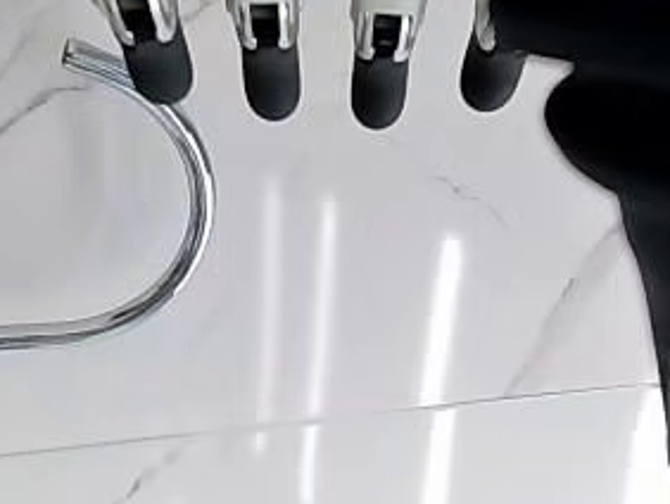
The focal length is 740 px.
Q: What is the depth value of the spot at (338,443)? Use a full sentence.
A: The distance from the camera to the spot at (338,443) is 73.6 centimetres.
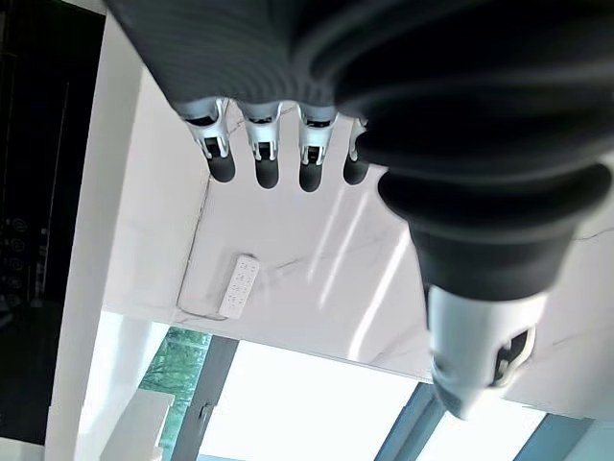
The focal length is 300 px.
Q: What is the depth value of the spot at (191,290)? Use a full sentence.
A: The distance from the camera to the spot at (191,290) is 88.6 centimetres.
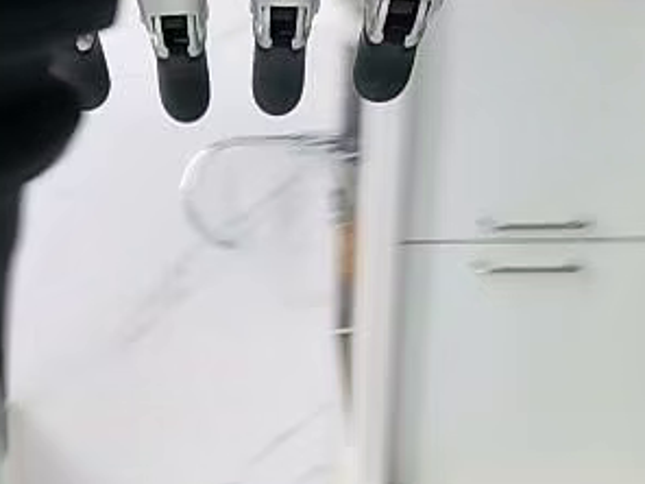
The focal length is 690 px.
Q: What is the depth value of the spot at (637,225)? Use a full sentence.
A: The distance from the camera to the spot at (637,225) is 90.7 centimetres.
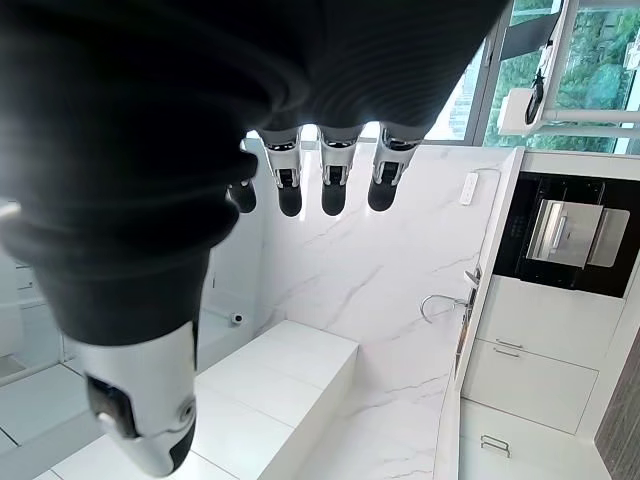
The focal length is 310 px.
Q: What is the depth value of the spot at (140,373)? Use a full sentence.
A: The distance from the camera to the spot at (140,373) is 6.5 centimetres.
